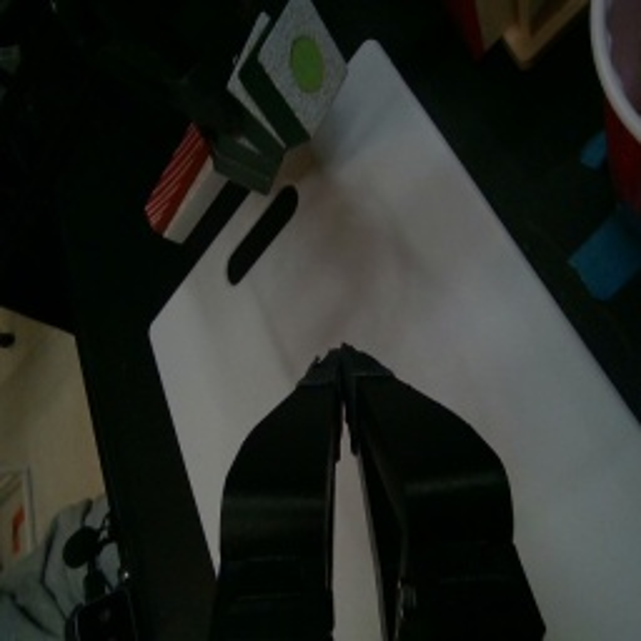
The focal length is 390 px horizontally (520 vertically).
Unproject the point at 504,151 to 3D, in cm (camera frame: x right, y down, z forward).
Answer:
(10.9, -7.6, 23.0)

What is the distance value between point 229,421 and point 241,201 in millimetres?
139

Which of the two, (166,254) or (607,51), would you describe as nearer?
(607,51)

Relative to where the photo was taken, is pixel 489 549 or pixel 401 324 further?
pixel 401 324

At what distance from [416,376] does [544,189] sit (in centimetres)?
10.6

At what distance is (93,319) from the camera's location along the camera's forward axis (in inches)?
17.09

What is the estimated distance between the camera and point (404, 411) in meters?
0.093

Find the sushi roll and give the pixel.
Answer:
[261,113]

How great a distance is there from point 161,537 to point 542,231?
33.3cm

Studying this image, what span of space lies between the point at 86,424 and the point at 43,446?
37.1 cm

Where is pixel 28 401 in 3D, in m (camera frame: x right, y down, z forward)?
(-1.530, 0.314, 2.044)

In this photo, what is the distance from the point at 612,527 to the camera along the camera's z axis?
7.14 inches

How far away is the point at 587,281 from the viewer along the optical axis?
20.0 centimetres

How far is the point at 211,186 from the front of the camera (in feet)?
1.129

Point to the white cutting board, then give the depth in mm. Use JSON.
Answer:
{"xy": [424, 276], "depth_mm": 245}

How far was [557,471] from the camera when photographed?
0.641 feet

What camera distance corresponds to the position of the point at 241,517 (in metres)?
0.071

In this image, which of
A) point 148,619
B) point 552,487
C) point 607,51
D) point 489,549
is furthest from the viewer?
point 148,619

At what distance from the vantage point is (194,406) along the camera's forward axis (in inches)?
13.14
